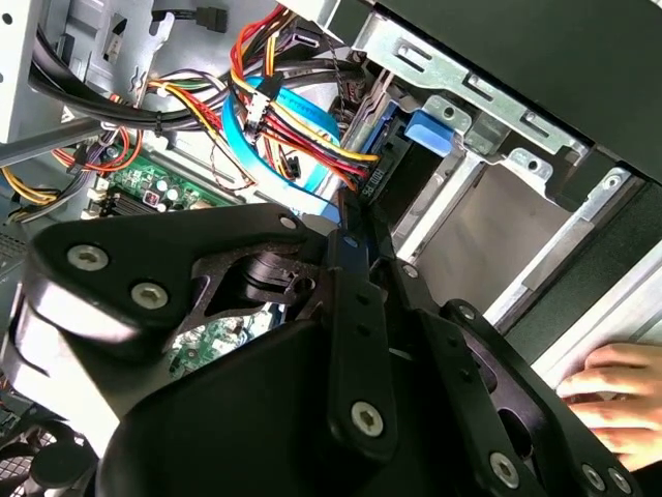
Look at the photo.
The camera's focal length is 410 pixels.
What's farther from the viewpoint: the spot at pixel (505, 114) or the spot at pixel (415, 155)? the spot at pixel (415, 155)
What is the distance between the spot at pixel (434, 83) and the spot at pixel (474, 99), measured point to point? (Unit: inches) 0.5 inches
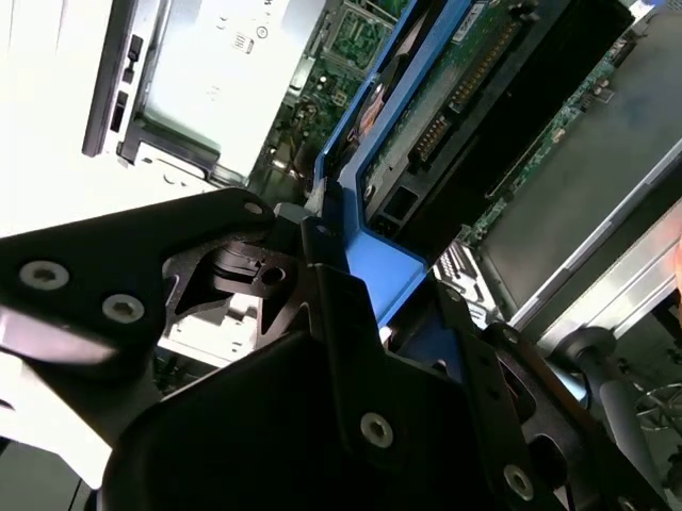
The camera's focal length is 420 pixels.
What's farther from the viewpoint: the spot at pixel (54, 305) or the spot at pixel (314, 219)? the spot at pixel (314, 219)
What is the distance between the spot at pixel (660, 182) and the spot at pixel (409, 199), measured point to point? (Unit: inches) 9.3 inches
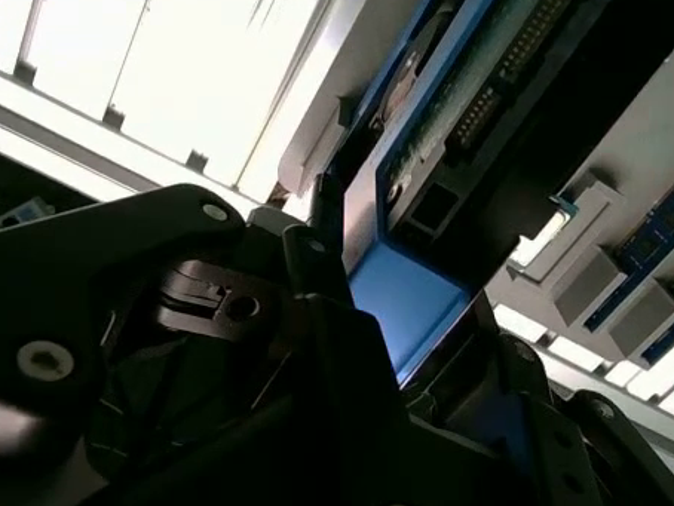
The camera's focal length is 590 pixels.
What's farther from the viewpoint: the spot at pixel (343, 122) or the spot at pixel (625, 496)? the spot at pixel (343, 122)
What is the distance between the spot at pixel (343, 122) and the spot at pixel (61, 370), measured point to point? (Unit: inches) 7.1 inches
